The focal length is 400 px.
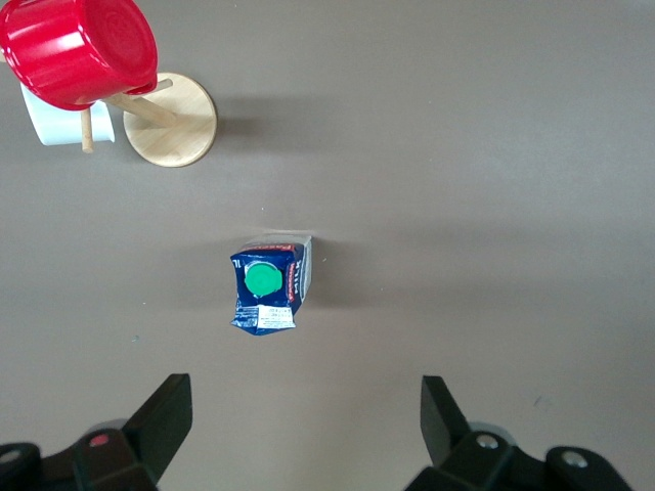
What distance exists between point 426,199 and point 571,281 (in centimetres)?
25.2

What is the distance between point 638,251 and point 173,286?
2.250ft

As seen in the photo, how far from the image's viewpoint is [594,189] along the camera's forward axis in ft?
1.855

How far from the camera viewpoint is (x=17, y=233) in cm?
56.9

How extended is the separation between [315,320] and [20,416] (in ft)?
1.586

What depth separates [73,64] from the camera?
25.5cm

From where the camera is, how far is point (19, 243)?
1.874 feet

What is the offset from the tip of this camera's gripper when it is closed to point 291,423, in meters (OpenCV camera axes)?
(-0.052, 0.210, 0.452)

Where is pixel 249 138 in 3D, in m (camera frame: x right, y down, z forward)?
(-0.114, -0.155, 0.553)

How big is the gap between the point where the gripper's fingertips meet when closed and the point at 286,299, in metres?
0.224

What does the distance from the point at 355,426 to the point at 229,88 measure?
53.4cm

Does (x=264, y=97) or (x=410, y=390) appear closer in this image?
(x=264, y=97)

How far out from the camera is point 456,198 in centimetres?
56.7

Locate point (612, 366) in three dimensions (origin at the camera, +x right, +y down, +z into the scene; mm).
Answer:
(434, 180, 606)

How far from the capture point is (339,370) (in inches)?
23.78

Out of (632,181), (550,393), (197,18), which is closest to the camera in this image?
(197,18)

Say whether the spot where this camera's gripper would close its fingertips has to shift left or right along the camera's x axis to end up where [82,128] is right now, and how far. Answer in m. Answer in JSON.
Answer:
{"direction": "left", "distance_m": 0.196}

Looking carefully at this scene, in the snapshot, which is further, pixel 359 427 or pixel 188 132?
pixel 359 427

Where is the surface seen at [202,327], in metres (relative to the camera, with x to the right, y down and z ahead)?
(-0.193, 0.117, 0.593)

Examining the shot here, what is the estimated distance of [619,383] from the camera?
610 mm

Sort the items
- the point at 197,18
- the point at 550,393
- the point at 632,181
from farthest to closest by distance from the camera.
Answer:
the point at 550,393 > the point at 632,181 > the point at 197,18

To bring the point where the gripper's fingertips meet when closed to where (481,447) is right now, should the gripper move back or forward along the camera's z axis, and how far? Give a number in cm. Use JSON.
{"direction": "back", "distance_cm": 6.2}

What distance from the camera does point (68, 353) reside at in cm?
59.7

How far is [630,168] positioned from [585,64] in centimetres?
16.0

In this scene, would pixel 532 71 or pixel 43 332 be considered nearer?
pixel 532 71

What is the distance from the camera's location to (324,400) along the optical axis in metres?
0.611

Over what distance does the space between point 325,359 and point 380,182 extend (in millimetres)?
276
